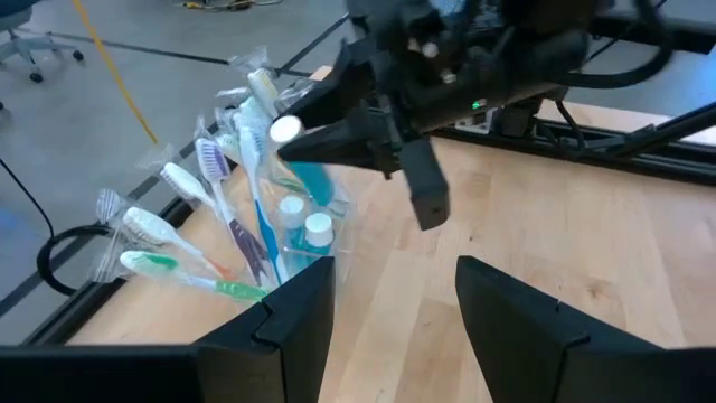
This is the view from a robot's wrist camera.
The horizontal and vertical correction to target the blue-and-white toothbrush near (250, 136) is 8.6 centimeters to the left and 1.6 centimeters up.
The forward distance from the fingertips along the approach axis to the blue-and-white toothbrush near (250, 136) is 14.9 centimeters.
